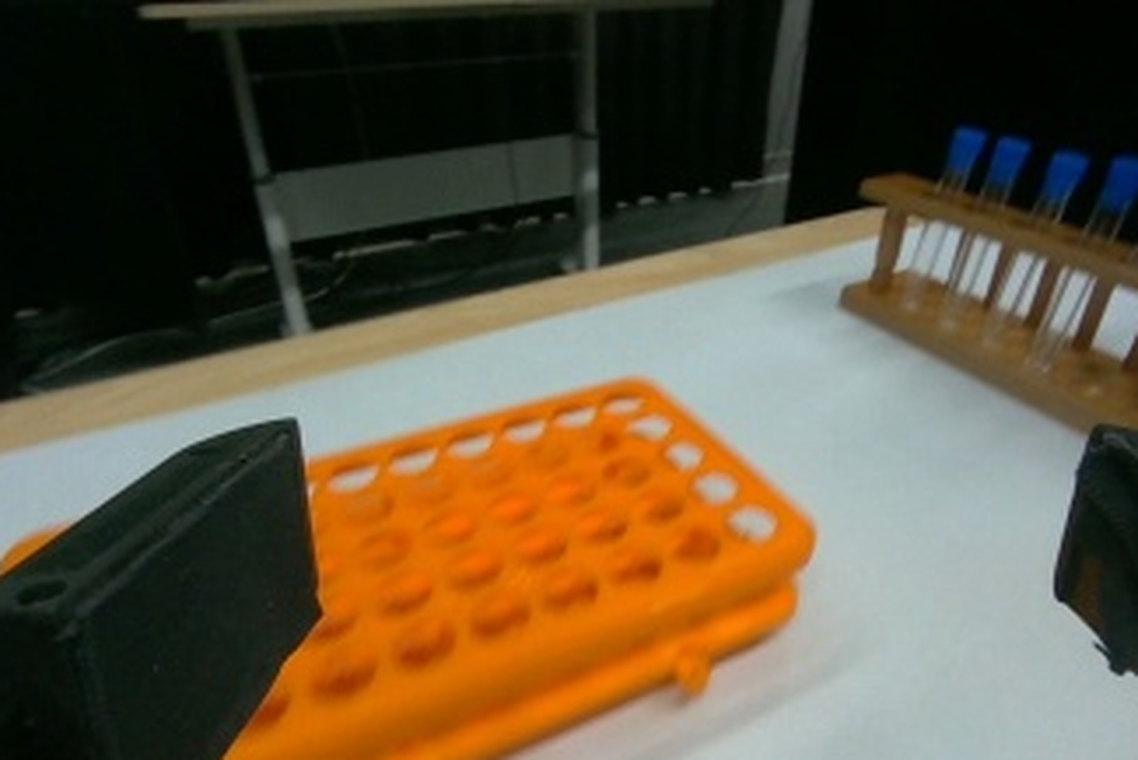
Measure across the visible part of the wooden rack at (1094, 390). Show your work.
Real size ≈ 9.0 cm
Edges: (1054, 416), (1108, 242)
Size in the image = sqrt((1108 - 1054)^2 + (416 - 242)^2) = 182 px
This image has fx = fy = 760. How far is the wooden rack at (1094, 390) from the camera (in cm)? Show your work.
Distance from the camera = focal length * real size / size in the image = 760 * 9.0 / 182 = 37.6 cm
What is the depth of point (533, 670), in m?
0.217
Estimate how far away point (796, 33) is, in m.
2.557
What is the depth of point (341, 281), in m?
2.022
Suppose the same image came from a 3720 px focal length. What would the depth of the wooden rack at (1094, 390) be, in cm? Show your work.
Distance from the camera = focal length * real size / size in the image = 3720 * 9.0 / 182 = 184.0 cm
